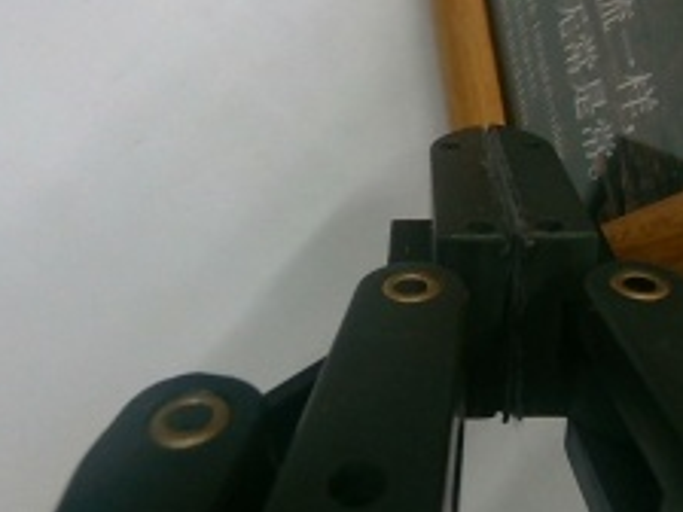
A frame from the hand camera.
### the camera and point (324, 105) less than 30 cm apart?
Yep

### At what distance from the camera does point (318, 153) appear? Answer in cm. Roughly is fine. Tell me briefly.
Looking through the camera, point (318, 153) is about 14 cm away.

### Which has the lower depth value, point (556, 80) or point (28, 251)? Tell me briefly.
Depth-wise, of point (556, 80) and point (28, 251), the nearer is point (556, 80).

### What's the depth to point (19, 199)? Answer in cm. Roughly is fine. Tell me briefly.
Looking through the camera, point (19, 199) is about 14 cm away.

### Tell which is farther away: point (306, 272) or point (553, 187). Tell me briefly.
Given point (306, 272) and point (553, 187), the farther one from the lens is point (306, 272).

